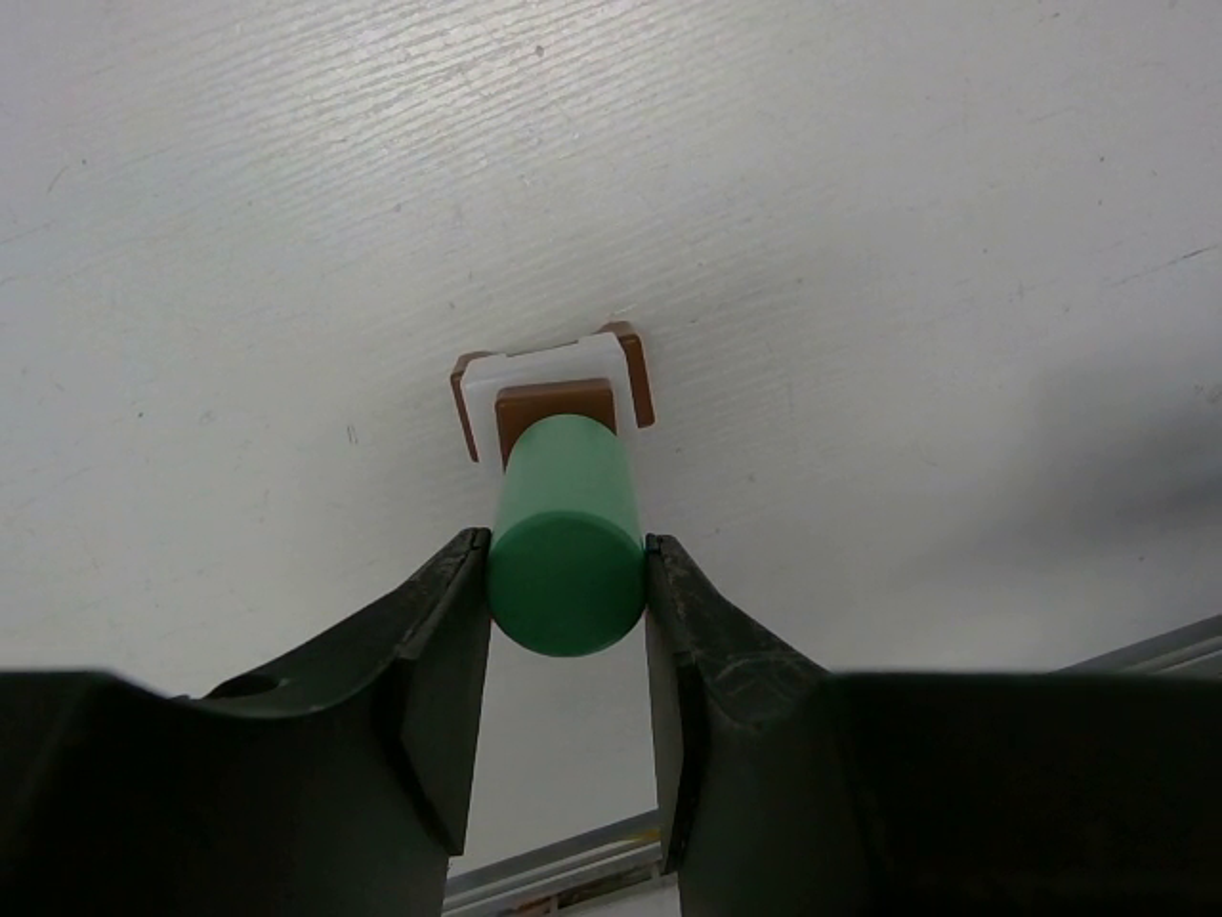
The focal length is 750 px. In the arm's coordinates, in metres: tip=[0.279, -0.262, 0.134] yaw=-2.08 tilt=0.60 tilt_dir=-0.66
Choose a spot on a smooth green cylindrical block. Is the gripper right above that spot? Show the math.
Smooth green cylindrical block: at (566, 558)
Where the gripper would land: (569, 550)
Gap right in the image ≈ -0.002 m
Gap up in the image ≈ 0.005 m
Image right, in the arm's axes = (cos(yaw), sin(yaw)) = (cos(-2.08), sin(-2.08)) = (-0.487, -0.873)
Image up, in the arm's axes = (-sin(yaw), cos(yaw)) = (0.873, -0.487)
Move = gap right · image right + gap up · image up = -0.002 · (-0.487, -0.873) + 0.005 · (0.873, -0.487) = (0.005, -0.001) m
Goal = tip + move = (0.279, -0.262) + (0.005, -0.001) = (0.284, -0.263) m
Distance to move = √(0.005² + (-0.001)²) = 0.005 m
Lined up (within 0.02 m)? 0.005 < 0.02, so yes
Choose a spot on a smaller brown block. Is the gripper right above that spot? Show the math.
Smaller brown block: at (524, 405)
Where the gripper would land: (569, 550)
Gap right in the image ≈ -0.008 m
Gap up in the image ≈ 0.019 m
Image right, in the arm's axes = (cos(yaw), sin(yaw)) = (cos(-2.08), sin(-2.08)) = (-0.487, -0.873)
Image up, in the arm's axes = (-sin(yaw), cos(yaw)) = (0.873, -0.487)
Move = gap right · image right + gap up · image up = -0.008 · (-0.487, -0.873) + 0.019 · (0.873, -0.487) = (0.020, -0.002) m
Goal = tip + move = (0.279, -0.262) + (0.020, -0.002) = (0.299, -0.264) m
Distance to move = √(0.020² + (-0.002)²) = 0.02010 m
Lined up (within 0.02 m)? 0.02010 ≥ 0.02, so no
